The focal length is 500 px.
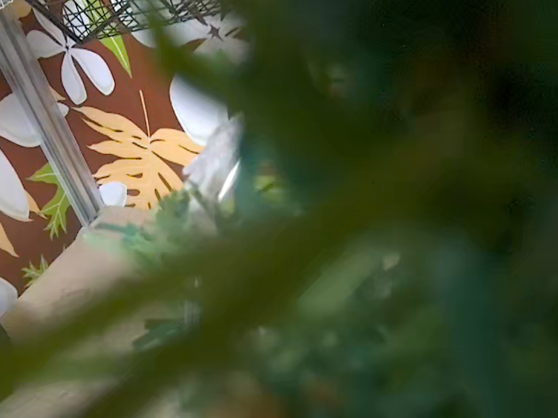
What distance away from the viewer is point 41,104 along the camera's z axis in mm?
701

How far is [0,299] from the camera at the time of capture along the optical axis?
0.674 meters

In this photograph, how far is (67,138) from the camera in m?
0.738

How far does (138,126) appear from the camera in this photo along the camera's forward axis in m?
0.673

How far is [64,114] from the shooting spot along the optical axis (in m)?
0.722

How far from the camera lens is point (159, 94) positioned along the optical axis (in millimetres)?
626

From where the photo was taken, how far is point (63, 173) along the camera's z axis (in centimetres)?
75.6
